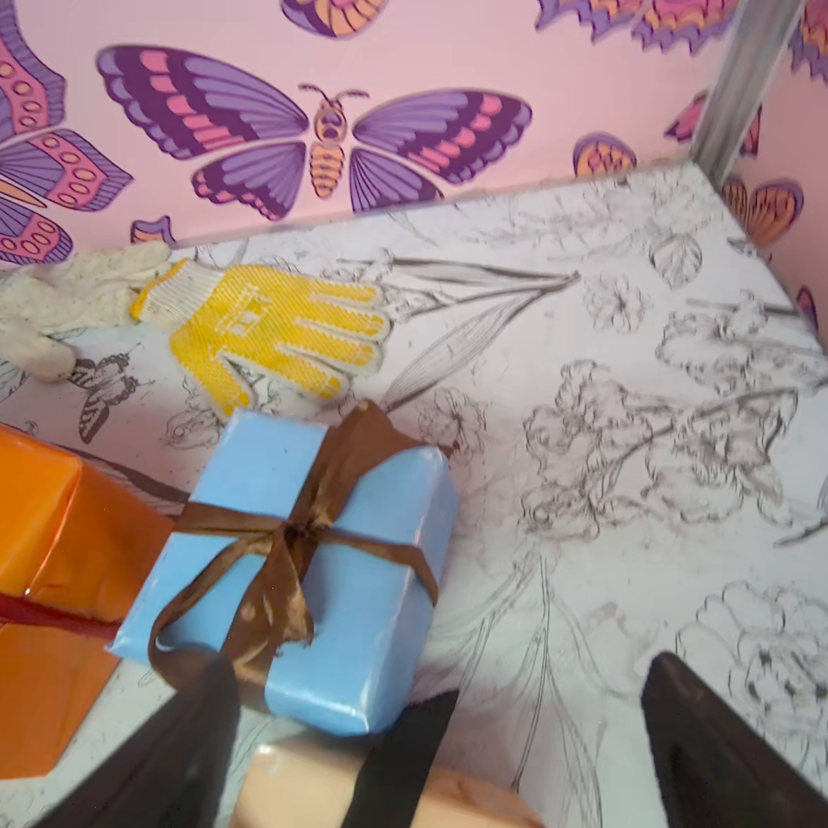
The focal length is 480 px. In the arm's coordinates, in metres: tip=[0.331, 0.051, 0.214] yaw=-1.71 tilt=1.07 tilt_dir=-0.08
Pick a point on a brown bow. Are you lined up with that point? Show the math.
Brown bow: pixel (287, 542)
Spot straight below the gripper: (475, 735)
Offset right in the image ≈ -0.084 m
Offset up in the image ≈ 0.069 m
Image right, in the arm's axes = (cos(yaw), sin(yaw)) = (cos(-1.71), sin(-1.71)) = (-0.139, -0.990)
Image up, in the arm's axes = (-sin(yaw), cos(yaw)) = (0.990, -0.139)
Move = offset right × image right + offset up × image up = -0.084 × (-0.139, -0.990) + 0.069 × (0.990, -0.139) = (0.080, 0.074) m
Target = tip + move = (0.331, 0.051) + (0.080, 0.074) = (0.411, 0.125) m
Distance to move = √(0.080² + 0.074²) = 0.109 m
Lined up (within 0.02 m)? 0.109 ≥ 0.02, so no
